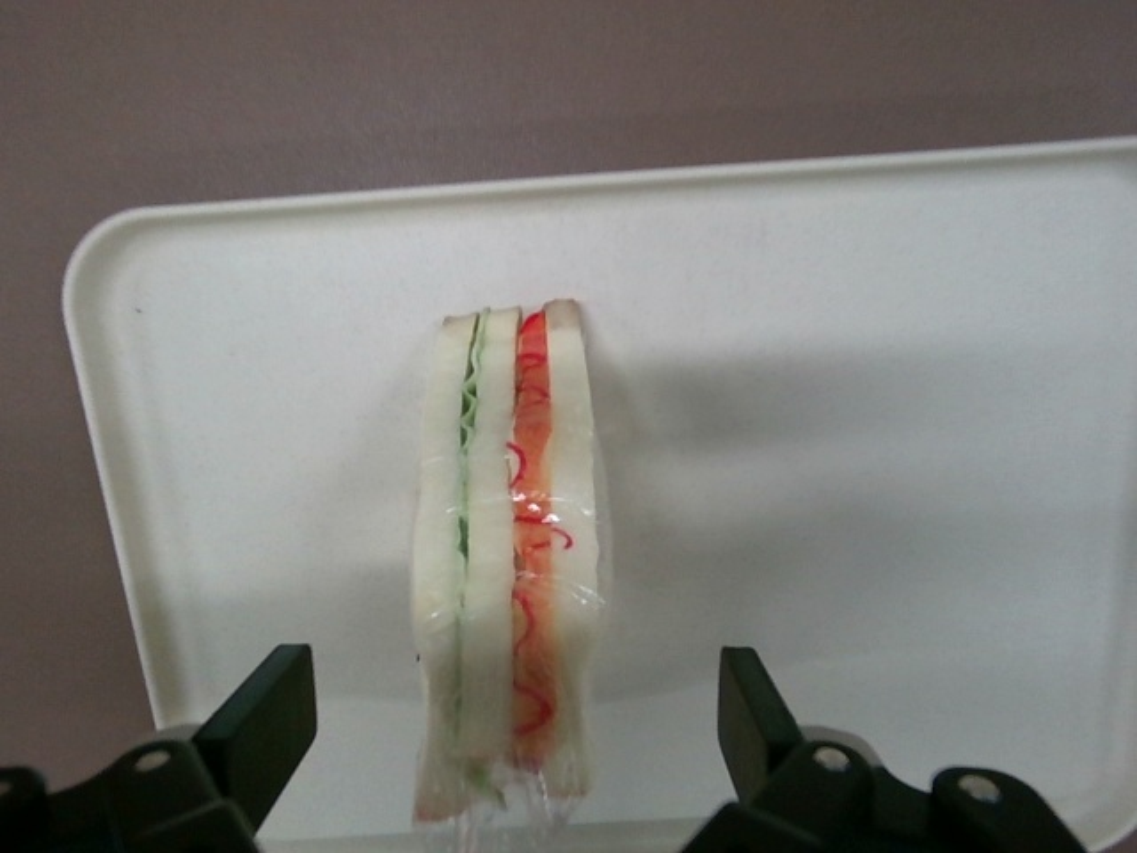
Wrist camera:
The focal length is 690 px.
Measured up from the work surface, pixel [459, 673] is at 9.2 cm.
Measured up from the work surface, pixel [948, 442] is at 0.0 cm.
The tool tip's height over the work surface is 9.0 cm.
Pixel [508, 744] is 10.1 cm above the work surface.
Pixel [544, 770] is 10.2 cm above the work surface.
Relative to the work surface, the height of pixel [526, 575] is 7.3 cm.
